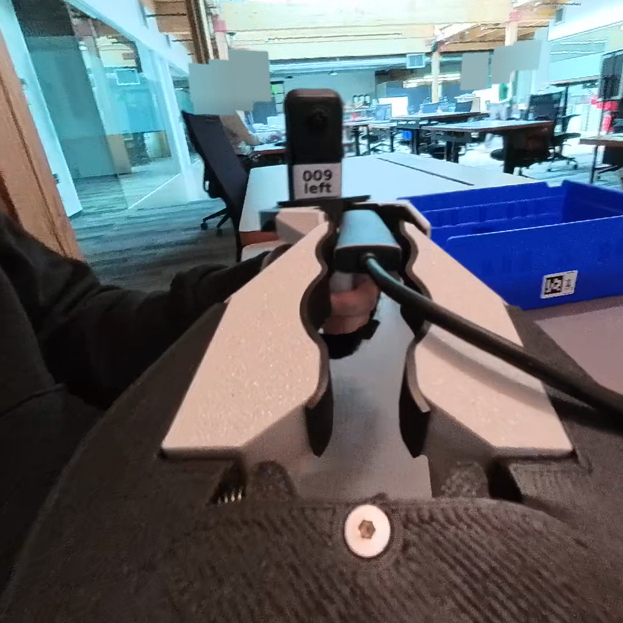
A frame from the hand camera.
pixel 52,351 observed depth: 37.6 cm.
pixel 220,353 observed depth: 8.5 cm.
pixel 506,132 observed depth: 304.1 cm.
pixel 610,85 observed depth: 225.3 cm.
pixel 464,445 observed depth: 6.6 cm.
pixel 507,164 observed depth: 323.7 cm.
